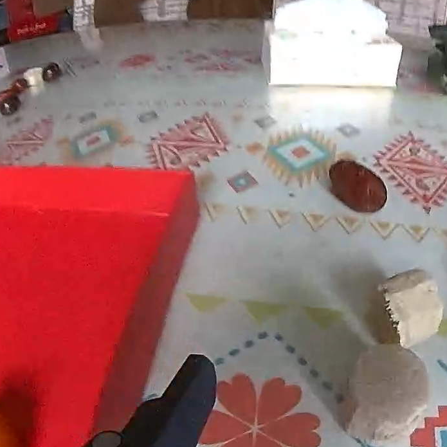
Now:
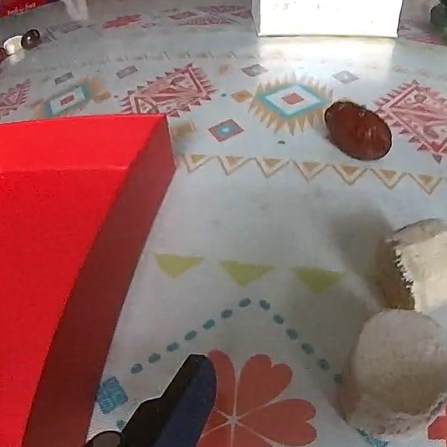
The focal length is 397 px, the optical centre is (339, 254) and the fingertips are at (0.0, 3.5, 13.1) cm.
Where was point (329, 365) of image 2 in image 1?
[331, 386]
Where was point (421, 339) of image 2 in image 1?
[404, 367]
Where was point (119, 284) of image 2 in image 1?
[157, 319]
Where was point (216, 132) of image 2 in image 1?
[233, 184]
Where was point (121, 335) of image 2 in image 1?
[159, 361]
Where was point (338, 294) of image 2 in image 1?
[339, 329]
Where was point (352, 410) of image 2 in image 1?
[349, 422]
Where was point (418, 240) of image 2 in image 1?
[403, 288]
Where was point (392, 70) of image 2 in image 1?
[390, 121]
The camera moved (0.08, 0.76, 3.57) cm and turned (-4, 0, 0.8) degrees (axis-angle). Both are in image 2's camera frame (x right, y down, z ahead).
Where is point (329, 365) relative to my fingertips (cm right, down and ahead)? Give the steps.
Match in image 1: (331, 386)
Lens distortion: small
Without the rotation = (331, 386) rotated by (4, 0, -0.8) degrees = (333, 356)
Disparity in y = 356 - 365 = -9 px, too small to triangulate
Depth by eye: about 13.7 cm
Right of the camera = (x - centre x) * depth / focal length = (329 - 339) * 13.7 / 397 = -0.3 cm
Down from the camera = (y - centre y) * depth / focal length = (365 - 254) * 13.7 / 397 = 3.8 cm
Offset = (right, down, depth) - fingertips = (-0.3, 3.8, 13.7) - (0.0, 3.5, 13.1) = (-0.3, 0.3, 0.6) cm
If I closed now, would that point be between the fingertips? maybe
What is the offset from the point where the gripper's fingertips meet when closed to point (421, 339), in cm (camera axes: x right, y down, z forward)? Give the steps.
Match in image 1: (404, 367)
Lens distortion: small
Without the rotation = (404, 367) rotated by (4, 0, -0.8) degrees = (404, 337)
Disparity in x = 404 - 421 = -17 px
Pixels from centre = 404 - 339 = 65 px
Depth = (focal length * move right - pixels from centre * move ahead) / disparity = (397 * 0.08 - 65 * 3.57) / (-17) = (31.76 - 232.05) / (-17) = -200.29 / (-17) = 11.8 cm
Right of the camera = (x - centre x) * depth / focal length = (421 - 339) * 11.8 / 397 = 2.4 cm
Down from the camera = (y - centre y) * depth / focal length = (339 - 254) * 11.8 / 397 = 2.5 cm
Offset = (right, down, depth) - fingertips = (2.4, 2.5, 11.8) - (0.0, 3.5, 13.1) = (2.4, -1.0, -1.3) cm
If I closed now, would that point be between the fingertips? maybe
